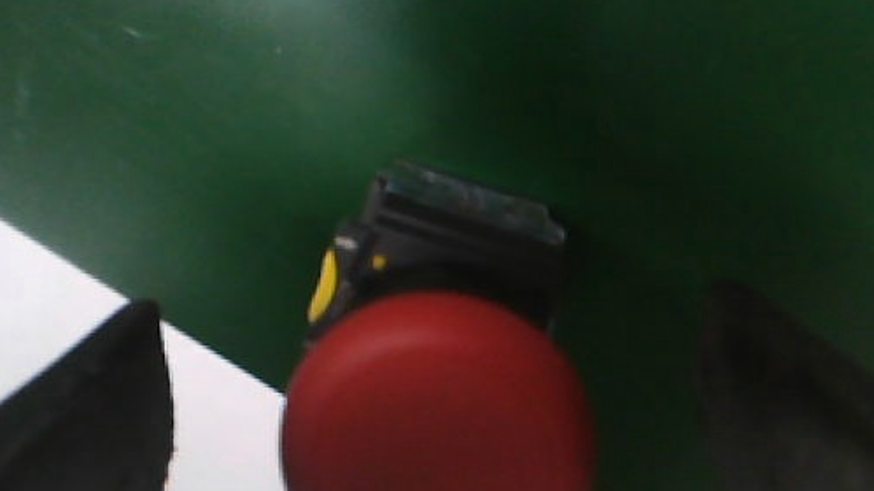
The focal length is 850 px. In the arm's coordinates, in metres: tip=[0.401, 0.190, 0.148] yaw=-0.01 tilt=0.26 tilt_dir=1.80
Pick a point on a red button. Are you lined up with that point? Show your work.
Red button: at (440, 432)
Spot straight below the gripper: (441, 358)
Offset right in the picture ≈ 0.001 m
Offset up in the picture ≈ 0.000 m
Picture right, in the arm's axes = (cos(yaw), sin(yaw)) = (cos(-0.01), sin(-0.01)) = (1.000, -0.010)
Picture up, in the arm's axes = (-sin(yaw), cos(yaw)) = (0.010, 1.000)
Move = offset right × picture right + offset up × picture up = 0.001 × (1.000, -0.010) + 0.000 × (0.010, 1.000) = (0.001, 0.000) m
Target = tip + move = (0.401, 0.190) + (0.001, 0.000) = (0.402, 0.190) m
Length of the move = √(0.001² + 0.000²) = 0.001 m
Lined up (within 0.02 m)? 0.001 < 0.02, so yes
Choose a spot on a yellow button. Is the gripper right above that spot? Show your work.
Yellow button: at (328, 283)
Spot straight below the gripper: (441, 358)
Offset right in the picture ≈ -0.017 m
Offset up in the picture ≈ 0.009 m
Picture right, in the arm's axes = (cos(yaw), sin(yaw)) = (cos(-0.01), sin(-0.01)) = (1.000, -0.010)
Picture up, in the arm's axes = (-sin(yaw), cos(yaw)) = (0.010, 1.000)
Move = offset right × picture right + offset up × picture up = -0.017 × (1.000, -0.010) + 0.009 × (0.010, 1.000) = (-0.017, 0.009) m
Target = tip + move = (0.401, 0.190) + (-0.017, 0.009) = (0.384, 0.199) m
Length of the move = √((-0.017)² + 0.009²) = 0.019 m
Lined up (within 0.02 m)? 0.019 < 0.02, so yes
